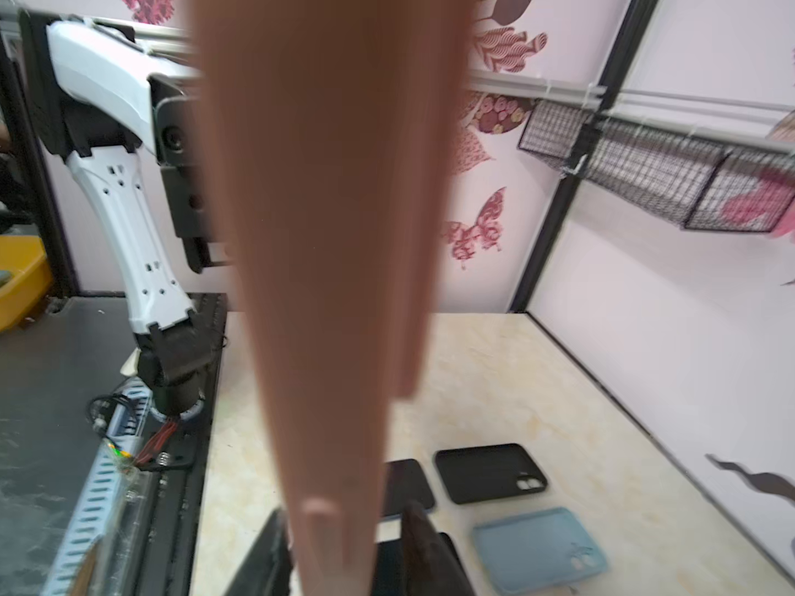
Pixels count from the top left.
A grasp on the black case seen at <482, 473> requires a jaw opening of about 7 cm.
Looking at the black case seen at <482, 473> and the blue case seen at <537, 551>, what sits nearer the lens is the blue case.
